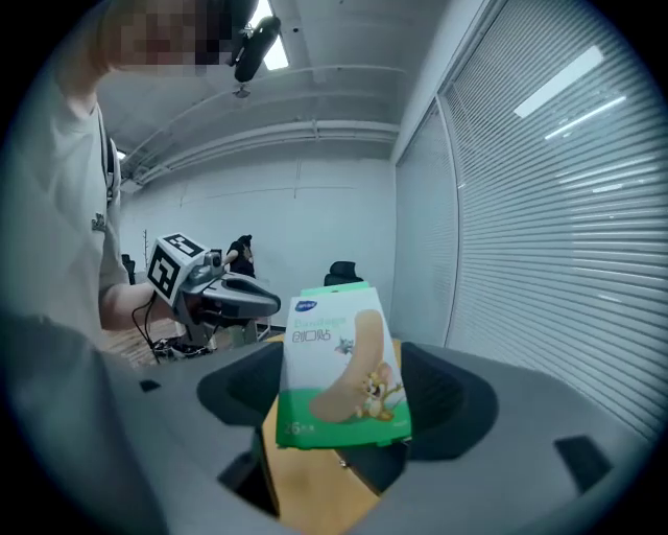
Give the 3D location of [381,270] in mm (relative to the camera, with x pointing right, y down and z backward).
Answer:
(610, 61, -2021)

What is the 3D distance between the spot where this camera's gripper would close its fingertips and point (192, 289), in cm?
17.6

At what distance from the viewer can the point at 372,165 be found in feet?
6.354

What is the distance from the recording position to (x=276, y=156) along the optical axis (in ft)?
6.806

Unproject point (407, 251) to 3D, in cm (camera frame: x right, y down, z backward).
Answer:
(72.3, -14.2, -148.5)

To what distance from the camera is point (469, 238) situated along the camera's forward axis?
63.0 cm

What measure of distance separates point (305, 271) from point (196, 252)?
1.996 meters

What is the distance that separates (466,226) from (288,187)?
2179 millimetres

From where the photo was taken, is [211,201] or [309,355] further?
[211,201]

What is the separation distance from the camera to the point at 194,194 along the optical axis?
227.5 cm

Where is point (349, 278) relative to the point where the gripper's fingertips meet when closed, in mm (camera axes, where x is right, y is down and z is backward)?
(164, 93, -1640)

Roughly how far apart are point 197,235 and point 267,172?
5.734 feet

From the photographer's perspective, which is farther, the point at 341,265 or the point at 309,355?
the point at 341,265

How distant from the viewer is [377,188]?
1.952 m

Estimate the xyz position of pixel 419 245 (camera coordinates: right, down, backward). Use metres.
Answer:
(0.701, -0.171, -1.218)

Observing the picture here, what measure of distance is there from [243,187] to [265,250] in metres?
1.115

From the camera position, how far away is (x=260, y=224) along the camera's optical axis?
86.20 inches

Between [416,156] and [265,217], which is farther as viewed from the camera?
[265,217]

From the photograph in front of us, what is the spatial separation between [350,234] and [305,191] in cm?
88.4

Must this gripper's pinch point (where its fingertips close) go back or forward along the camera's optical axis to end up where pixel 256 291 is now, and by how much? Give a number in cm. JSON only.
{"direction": "forward", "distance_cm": 11.9}

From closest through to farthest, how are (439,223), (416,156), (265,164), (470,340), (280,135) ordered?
1. (470,340)
2. (439,223)
3. (416,156)
4. (280,135)
5. (265,164)

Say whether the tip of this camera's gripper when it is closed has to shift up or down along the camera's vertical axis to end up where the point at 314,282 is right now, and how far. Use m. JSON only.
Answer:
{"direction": "down", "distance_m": 0.186}

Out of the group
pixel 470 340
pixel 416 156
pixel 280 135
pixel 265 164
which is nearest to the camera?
pixel 470 340

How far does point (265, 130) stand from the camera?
153.6 centimetres

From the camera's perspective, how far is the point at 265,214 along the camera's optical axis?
2168 millimetres

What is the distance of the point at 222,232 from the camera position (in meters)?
2.273

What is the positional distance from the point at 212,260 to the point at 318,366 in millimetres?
209
